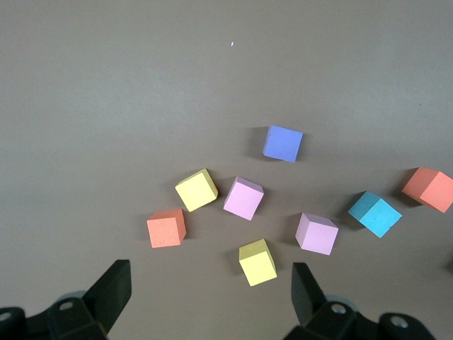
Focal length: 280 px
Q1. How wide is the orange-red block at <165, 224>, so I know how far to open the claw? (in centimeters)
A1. about 7.7 centimetres

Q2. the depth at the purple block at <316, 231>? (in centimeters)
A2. about 54.1 centimetres

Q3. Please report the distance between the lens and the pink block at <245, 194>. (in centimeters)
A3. about 53.7 centimetres

